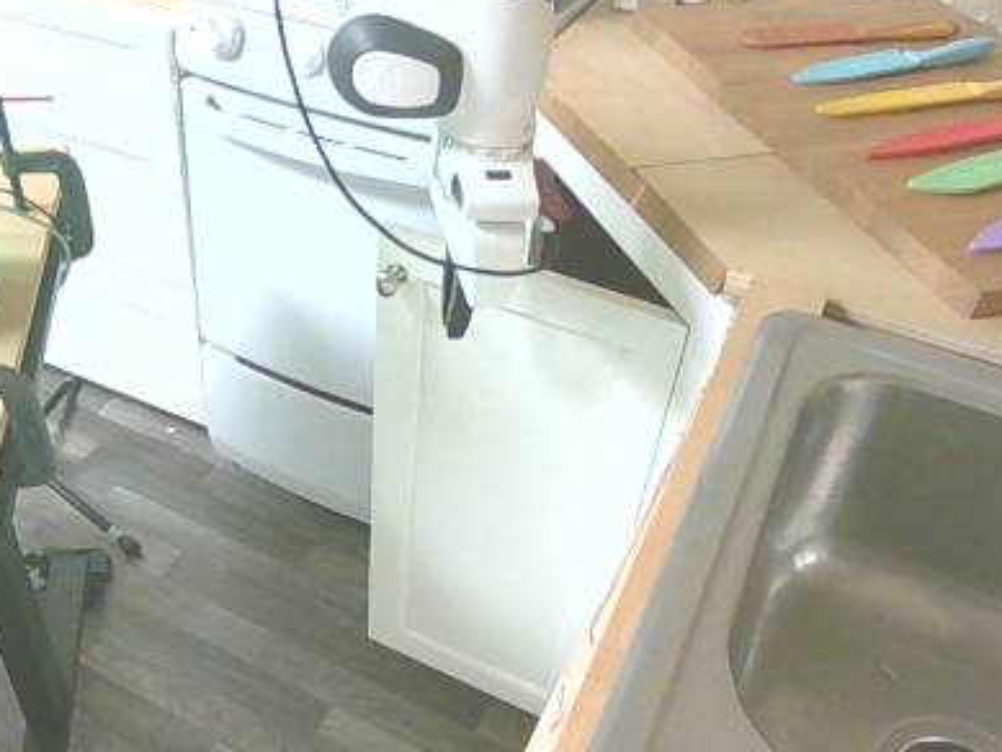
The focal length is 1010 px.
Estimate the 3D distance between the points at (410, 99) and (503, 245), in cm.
13.9
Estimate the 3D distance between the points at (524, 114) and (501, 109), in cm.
2.4
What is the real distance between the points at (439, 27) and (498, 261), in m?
0.19
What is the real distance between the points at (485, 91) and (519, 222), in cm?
10.9
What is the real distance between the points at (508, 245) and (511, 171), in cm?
6.2
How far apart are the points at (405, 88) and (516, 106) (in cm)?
9.2
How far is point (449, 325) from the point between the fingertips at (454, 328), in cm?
2.0
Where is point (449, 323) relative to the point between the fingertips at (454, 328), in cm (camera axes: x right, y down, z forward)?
-0.6, -0.5, -2.1
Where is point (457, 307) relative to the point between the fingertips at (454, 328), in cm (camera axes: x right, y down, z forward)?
0.0, -1.9, -3.6
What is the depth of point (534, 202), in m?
0.81
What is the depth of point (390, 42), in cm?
76.6
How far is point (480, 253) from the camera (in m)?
0.82
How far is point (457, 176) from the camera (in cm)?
82.5
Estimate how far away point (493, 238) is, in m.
0.82
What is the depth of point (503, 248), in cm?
82.3
